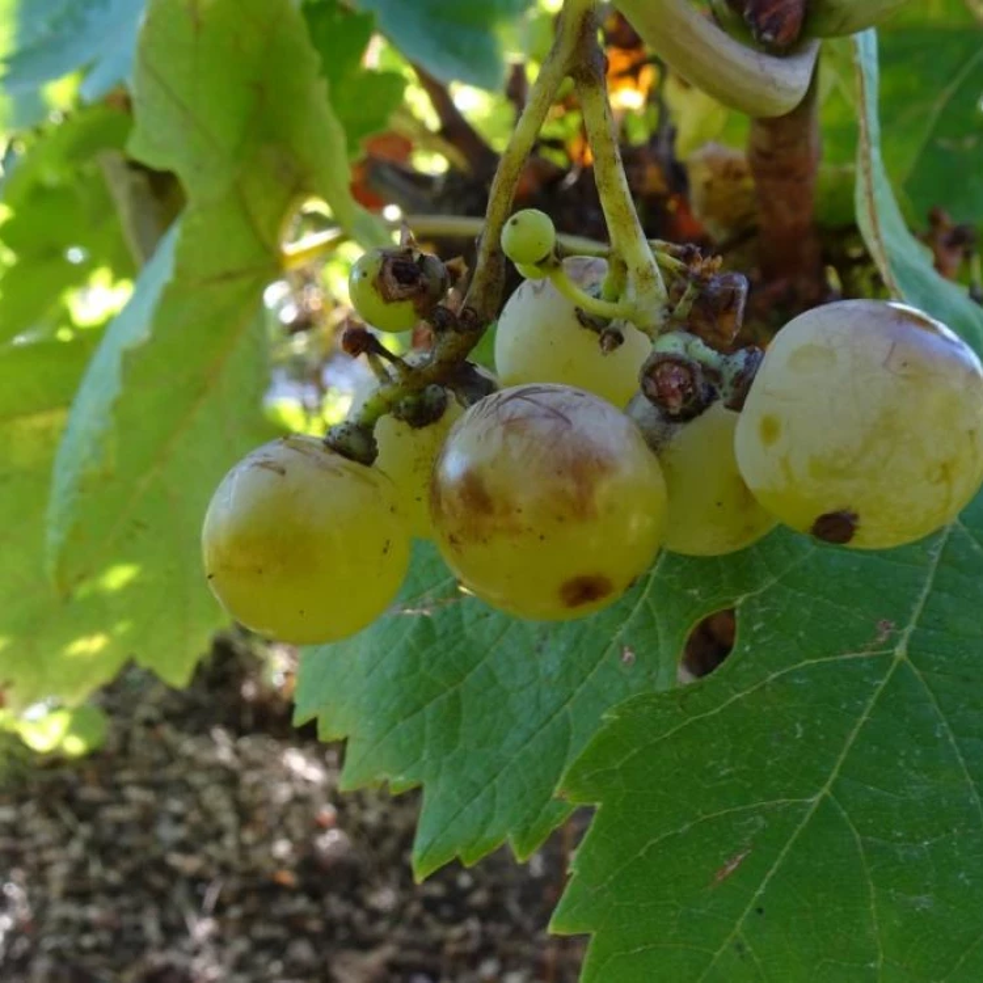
Edge to edge, the green grape at [548, 501] spans 1.7 cm.
The green grape at [548, 501] and the green stem at [619, 193] are 2.8 cm apart.
The span of the green stem at [619, 193] along its longest direction is 2.3 cm.
